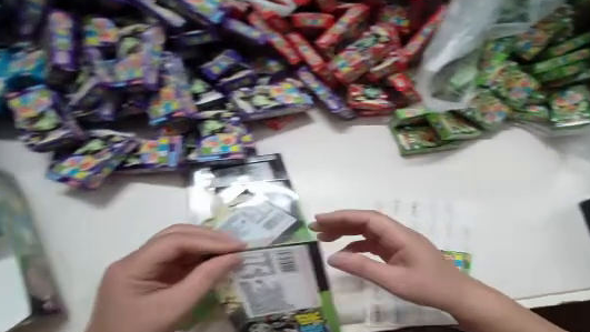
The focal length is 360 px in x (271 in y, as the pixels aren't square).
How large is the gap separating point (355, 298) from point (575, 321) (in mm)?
572

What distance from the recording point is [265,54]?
0.494m

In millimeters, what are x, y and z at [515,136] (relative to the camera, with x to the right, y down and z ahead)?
(301, -58, 461)

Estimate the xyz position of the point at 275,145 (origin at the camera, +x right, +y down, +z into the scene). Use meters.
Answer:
(-0.018, -0.028, 0.463)

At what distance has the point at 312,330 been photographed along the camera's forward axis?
28.9 centimetres

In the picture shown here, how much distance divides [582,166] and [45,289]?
2.118ft

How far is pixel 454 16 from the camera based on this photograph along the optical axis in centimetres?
33.8

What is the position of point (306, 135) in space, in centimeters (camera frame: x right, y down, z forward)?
(1.8, -4.7, 46.8)

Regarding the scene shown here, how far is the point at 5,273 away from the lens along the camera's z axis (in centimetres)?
34.4

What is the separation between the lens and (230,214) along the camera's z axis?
0.404 meters

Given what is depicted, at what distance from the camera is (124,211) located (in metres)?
0.425

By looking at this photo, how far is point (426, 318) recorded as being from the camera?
32.0cm

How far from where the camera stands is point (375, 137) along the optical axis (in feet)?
1.521

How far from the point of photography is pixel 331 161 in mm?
444
